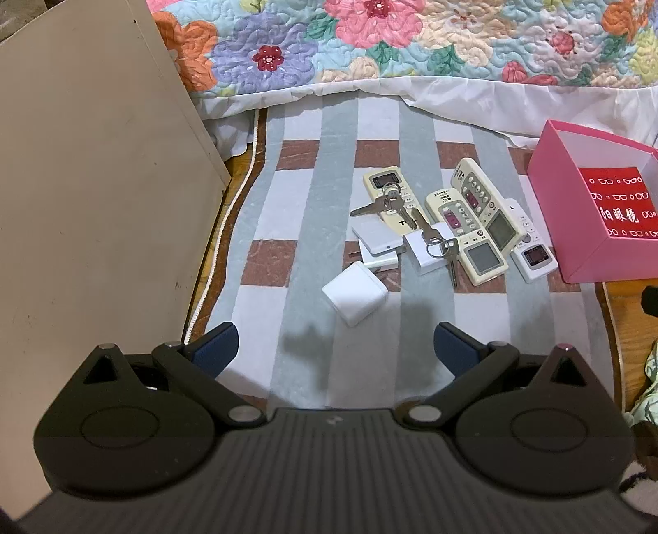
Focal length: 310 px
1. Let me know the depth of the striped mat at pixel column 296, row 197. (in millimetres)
Measured from the camera, the striped mat at pixel column 296, row 197 is 449 millimetres away.
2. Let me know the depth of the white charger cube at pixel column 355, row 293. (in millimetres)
Measured from the camera, the white charger cube at pixel column 355, row 293 is 324 millimetres away.
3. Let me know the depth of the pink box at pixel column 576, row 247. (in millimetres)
Measured from the camera, the pink box at pixel column 576, row 247 is 285 millimetres away.
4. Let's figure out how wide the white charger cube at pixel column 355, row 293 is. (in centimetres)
In reality, the white charger cube at pixel column 355, row 293 is 5.5 centimetres wide.
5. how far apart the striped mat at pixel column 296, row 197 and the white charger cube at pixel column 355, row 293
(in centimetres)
The distance from the striped mat at pixel column 296, row 197 to the white charger cube at pixel column 355, row 293 is 19.2 centimetres.
